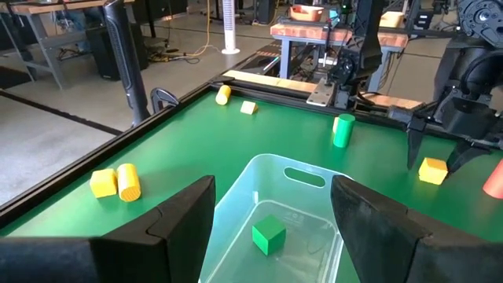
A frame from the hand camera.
Between the yellow cylinder at (128, 180) and the green block at (269, 229), the distance is 23 centimeters.
Side to side, the width of the yellow cylinder at (128, 180) is about 3 centimeters.
To grasp the green block at (269, 229), the gripper must open about 4 centimeters.
The yellow wedge block at (248, 107) lies at roughly 62 centimeters from the camera.
Of the green block at (269, 229) and the yellow cylinder at (128, 180), the lower depth value goes to the green block.
Tip to tip, the yellow cylinder at (128, 180) measures about 6 centimeters.
